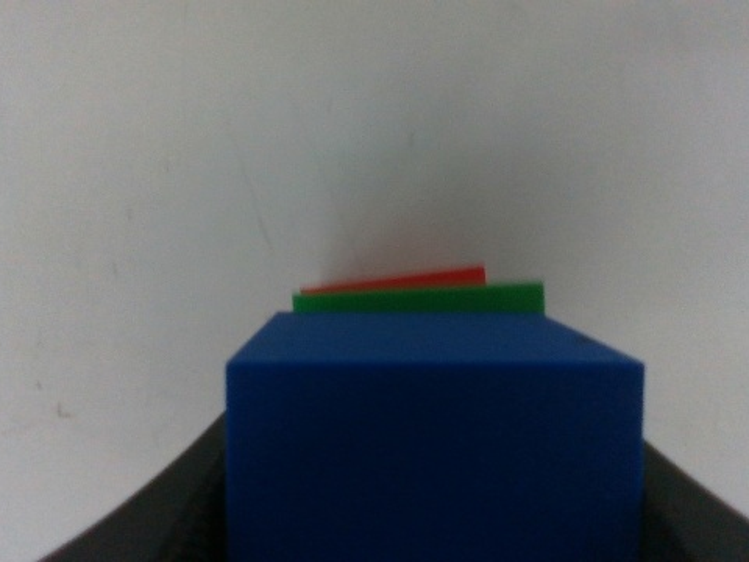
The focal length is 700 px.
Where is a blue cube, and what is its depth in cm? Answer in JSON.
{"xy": [433, 437], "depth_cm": 10.1}
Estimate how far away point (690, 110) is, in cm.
24.7
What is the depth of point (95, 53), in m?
0.238
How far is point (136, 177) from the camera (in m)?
0.235
